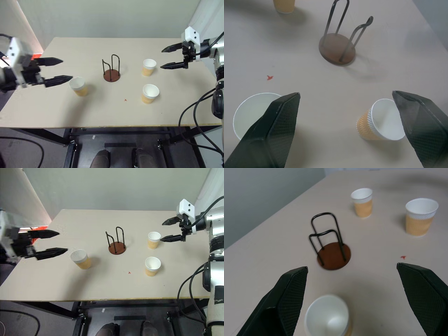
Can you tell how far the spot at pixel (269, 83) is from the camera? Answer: about 298 millimetres
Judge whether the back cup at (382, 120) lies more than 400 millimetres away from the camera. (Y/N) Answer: N
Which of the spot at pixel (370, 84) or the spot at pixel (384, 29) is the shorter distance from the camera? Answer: the spot at pixel (370, 84)
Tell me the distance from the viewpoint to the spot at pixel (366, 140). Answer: about 311 millimetres
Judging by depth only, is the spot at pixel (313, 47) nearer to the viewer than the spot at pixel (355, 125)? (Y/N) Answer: N
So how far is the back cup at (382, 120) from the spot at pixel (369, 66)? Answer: about 195 millimetres
